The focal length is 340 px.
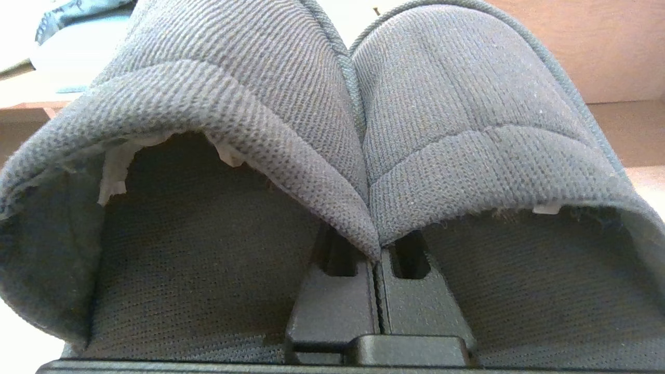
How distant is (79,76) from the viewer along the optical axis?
70.9cm

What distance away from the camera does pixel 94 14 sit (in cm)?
76.7

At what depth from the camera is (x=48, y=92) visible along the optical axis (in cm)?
70.9

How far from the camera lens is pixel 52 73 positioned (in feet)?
2.35

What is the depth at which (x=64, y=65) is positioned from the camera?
704 mm

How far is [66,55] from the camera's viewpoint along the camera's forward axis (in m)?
0.70

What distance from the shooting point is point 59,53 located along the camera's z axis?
2.297ft
